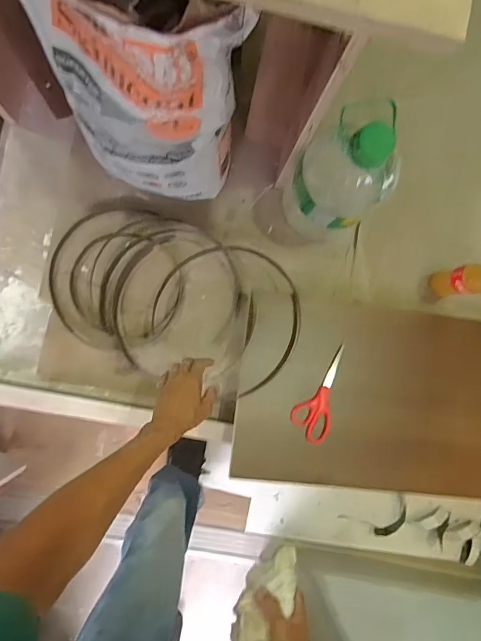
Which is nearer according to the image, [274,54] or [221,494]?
[274,54]

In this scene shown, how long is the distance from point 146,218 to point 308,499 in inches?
35.36

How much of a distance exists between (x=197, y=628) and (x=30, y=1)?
138.4cm

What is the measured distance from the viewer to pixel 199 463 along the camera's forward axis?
3.676 feet

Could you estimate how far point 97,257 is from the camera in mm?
796

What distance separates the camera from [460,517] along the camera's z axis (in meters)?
1.229

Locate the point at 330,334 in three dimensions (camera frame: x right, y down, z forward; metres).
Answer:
(0.182, 0.029, 0.860)

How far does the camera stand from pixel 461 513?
1.229 metres

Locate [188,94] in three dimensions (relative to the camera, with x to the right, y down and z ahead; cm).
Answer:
(-5.5, -23.9, 44.8)

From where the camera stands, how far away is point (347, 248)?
0.844 m

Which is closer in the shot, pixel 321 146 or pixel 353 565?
pixel 321 146

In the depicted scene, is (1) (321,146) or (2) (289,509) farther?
(2) (289,509)

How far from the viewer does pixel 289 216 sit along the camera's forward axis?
82.6 centimetres

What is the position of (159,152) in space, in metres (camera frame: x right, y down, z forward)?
(-0.114, -0.237, 0.598)

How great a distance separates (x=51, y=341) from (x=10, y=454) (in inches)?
20.42

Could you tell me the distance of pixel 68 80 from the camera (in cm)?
52.4

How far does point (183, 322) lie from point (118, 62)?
1.529 ft

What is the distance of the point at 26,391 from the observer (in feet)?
2.539

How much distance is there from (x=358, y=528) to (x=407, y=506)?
15.5cm

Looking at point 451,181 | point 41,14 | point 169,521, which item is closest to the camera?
point 41,14

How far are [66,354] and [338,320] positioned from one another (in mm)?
533

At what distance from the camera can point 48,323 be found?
2.598 ft

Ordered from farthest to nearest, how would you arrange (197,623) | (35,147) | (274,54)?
(197,623), (35,147), (274,54)
